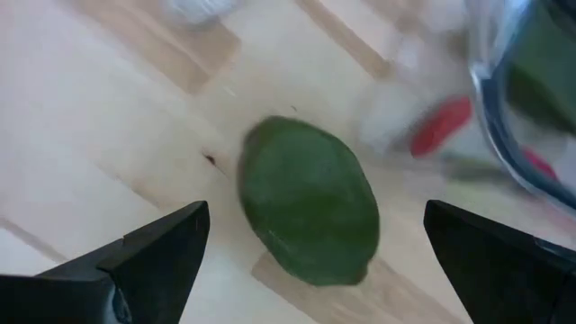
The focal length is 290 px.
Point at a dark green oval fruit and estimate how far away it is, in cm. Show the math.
Position in the image: (307, 202)
Edges: (253, 230), (364, 174)
Size in the image = √((364 - 253)² + (230 - 174)²) = 124 px
Actual size ≈ 4.8 cm
Distance from the camera = focal length · actual size / size in the image = 290 · 4.8 / 124 = 11.2 cm
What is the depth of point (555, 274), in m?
0.060
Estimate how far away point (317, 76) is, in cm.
15.5
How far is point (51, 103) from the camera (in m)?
0.132
